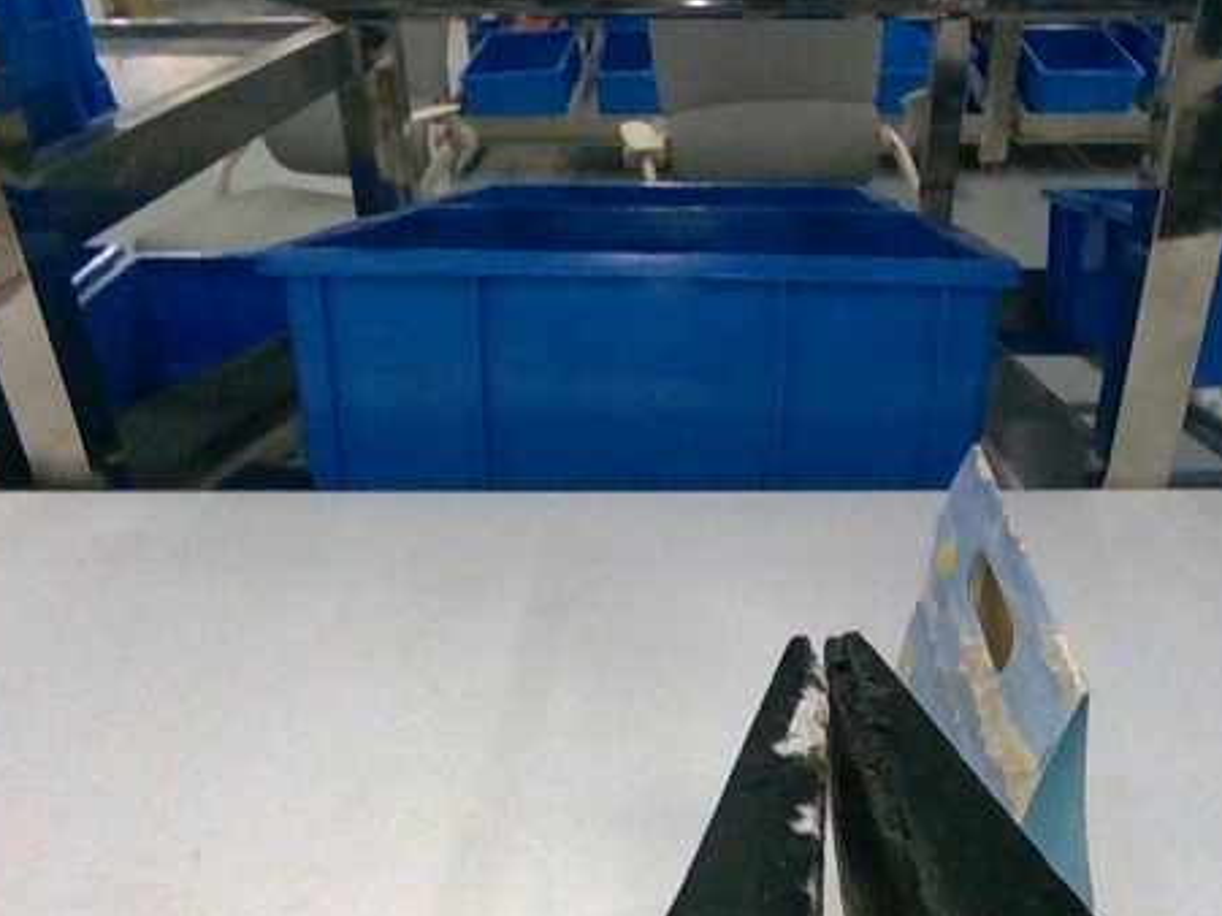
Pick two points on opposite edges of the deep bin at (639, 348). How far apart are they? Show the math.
Actual span ~ 43.7 cm
Edge pixels: (296, 348), (990, 348)
Span in pixels = 990 - 296 = 694 px
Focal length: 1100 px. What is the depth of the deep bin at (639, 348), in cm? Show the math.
Depth = focal length * actual span / span in pixels = 1100 * 43.7 / 694 = 69.3 cm
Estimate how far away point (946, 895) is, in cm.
6.9
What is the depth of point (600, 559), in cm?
58.6
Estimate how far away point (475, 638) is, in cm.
53.0
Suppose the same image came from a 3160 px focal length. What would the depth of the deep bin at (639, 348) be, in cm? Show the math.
Depth = focal length * actual span / span in pixels = 3160 * 43.7 / 694 = 199.0 cm
